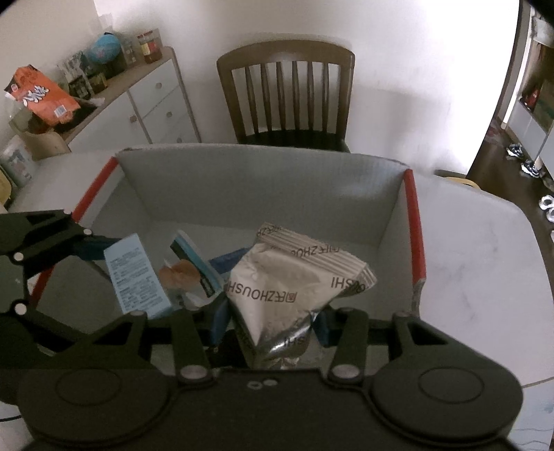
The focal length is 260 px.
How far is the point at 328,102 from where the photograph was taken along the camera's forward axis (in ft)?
2.725

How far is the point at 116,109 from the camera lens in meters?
0.609

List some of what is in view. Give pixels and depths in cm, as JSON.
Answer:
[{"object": "wooden chair", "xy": [287, 94], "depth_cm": 83.5}, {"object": "white table", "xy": [485, 250], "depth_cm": 23.5}, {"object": "snack bag", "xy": [194, 274], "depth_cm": 21.2}, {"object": "sideboard", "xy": [132, 101], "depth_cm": 66.6}, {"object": "silver snack packet", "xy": [294, 281], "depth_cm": 12.4}, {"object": "box", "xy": [346, 194], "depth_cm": 20.7}]

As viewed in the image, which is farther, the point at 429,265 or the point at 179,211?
the point at 179,211

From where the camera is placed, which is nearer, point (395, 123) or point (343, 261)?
point (343, 261)

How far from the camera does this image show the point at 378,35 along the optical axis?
1.954 feet

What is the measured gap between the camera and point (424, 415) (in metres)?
0.036

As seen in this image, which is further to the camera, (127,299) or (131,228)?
(131,228)

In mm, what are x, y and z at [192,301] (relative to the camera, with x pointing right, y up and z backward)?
(-67, -55, -209)

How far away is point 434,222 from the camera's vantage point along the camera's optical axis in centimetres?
26.5

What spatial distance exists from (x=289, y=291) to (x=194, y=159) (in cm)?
15.0

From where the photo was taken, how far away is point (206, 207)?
0.266 metres

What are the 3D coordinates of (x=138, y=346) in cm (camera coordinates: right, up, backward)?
(-3.9, -3.2, -6.4)

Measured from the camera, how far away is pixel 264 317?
11.9cm

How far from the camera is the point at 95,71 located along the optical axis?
67.8 centimetres

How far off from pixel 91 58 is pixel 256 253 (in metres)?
1.129

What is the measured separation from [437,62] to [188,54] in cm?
92.7

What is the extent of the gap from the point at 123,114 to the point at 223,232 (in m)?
0.667
